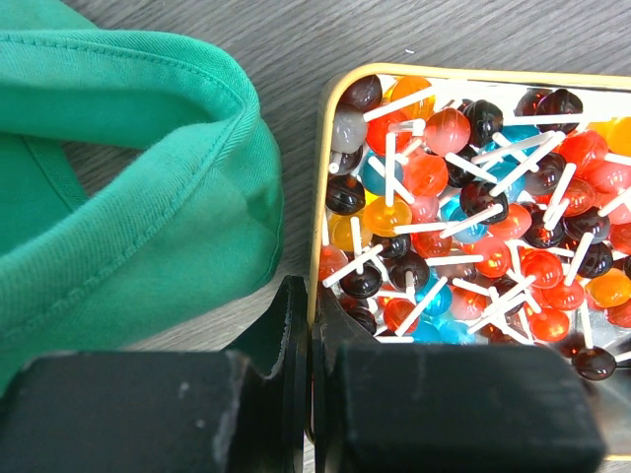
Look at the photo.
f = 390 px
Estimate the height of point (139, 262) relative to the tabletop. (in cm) 6.4
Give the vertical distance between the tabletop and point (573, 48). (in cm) 0.0
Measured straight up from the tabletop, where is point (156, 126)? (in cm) 1.9
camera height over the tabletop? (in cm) 14.6
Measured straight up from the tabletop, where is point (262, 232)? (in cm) 2.5
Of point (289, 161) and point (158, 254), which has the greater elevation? point (158, 254)
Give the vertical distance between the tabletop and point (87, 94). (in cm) 2.8
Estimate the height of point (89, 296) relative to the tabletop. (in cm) 7.4
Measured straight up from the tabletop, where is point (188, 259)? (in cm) 5.2
